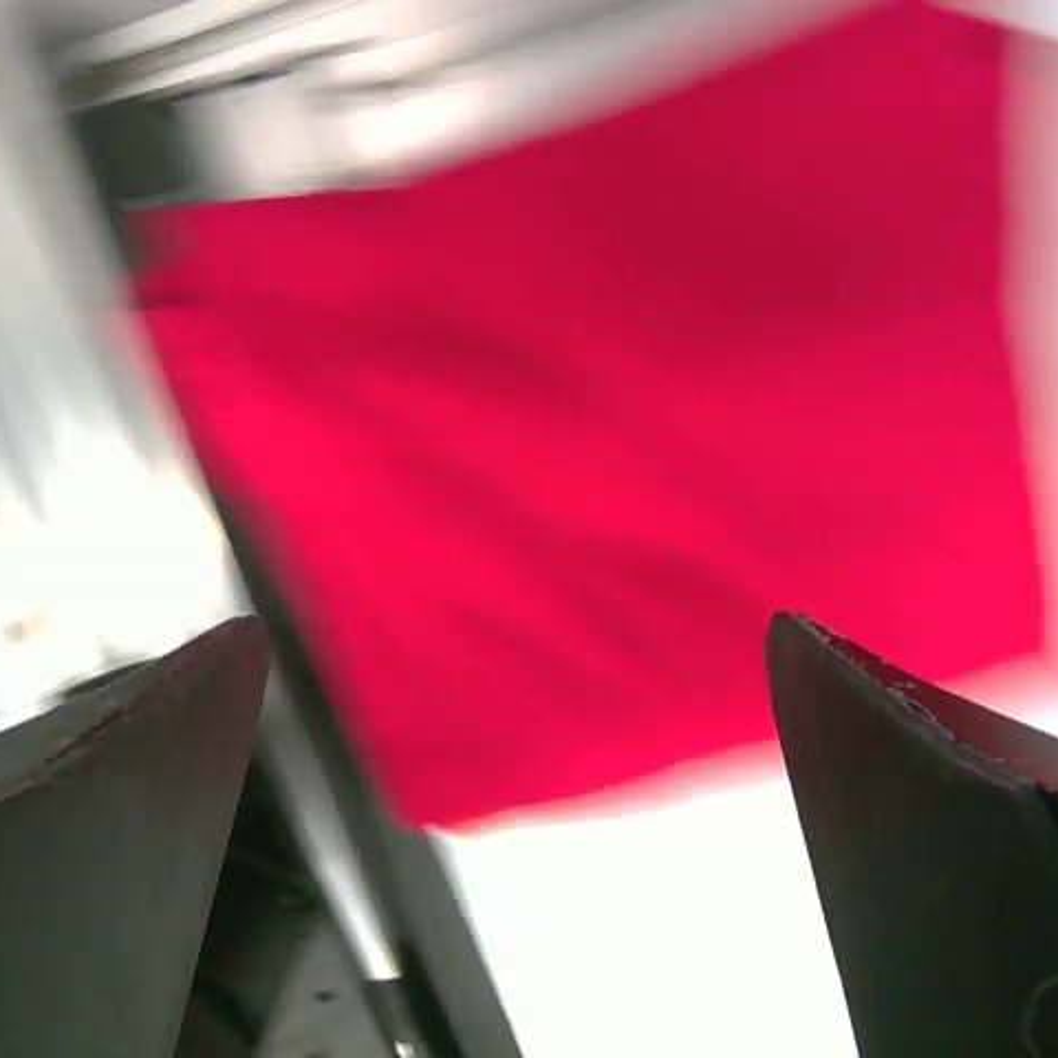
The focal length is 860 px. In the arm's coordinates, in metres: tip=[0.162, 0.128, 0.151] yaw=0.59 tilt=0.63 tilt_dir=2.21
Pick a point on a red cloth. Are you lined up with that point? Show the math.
Red cloth: pixel (627, 386)
Going straight down, the gripper lands at: (529, 492)
Gap right in the picture ≈ 0.029 m
Gap up in the picture ≈ 0.032 m
Picture right, in the arm's axes = (cos(yaw), sin(yaw)) = (cos(0.59), sin(0.59)) = (0.831, 0.556)
Picture up, in the arm's axes = (-sin(yaw), cos(yaw)) = (-0.556, 0.831)
Move = gap right · picture right + gap up · picture up = 0.029 · (0.831, 0.556) + 0.032 · (-0.556, 0.831) = (0.006, 0.043) m
Goal = tip + move = (0.162, 0.128) + (0.006, 0.043) = (0.168, 0.171) m
Length of the move = √(0.006² + 0.043²) = 0.043 m
Lined up (within 0.02 m)? 0.043 ≥ 0.02, so no
